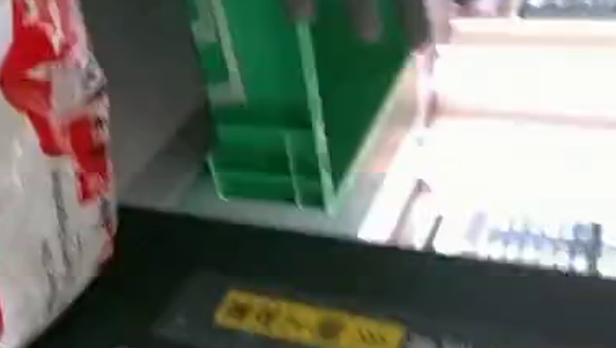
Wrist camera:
(1) Let me know whether the point at (324,205) is farther from the camera than 10 inches.
Solution: yes
(2) What's the depth of the point at (132,278) in this frame? (Unit: inches) Round it.
Solution: 15 inches
(3) Is the point at (364,335) less than 20 inches away from where the picture was taken?
Solution: yes
(4) Quick one: depth of the point at (576,303)? (Unit: inches) Round it.
Solution: 13 inches
(5) How much is the distance from the point at (324,205) to the point at (382,321)? (Unit: inches) Round it.
Solution: 10 inches
(6) Find the depth of the point at (382,321). (Unit: inches) Round it.
Solution: 13 inches
(7) What depth would a depth sensor at the camera report for the point at (30,339)? (Unit: inches) Round it.
Solution: 12 inches
(8) Estimate the distance from the camera to the point at (327,334). (Unit: inches) Round it.
Solution: 13 inches
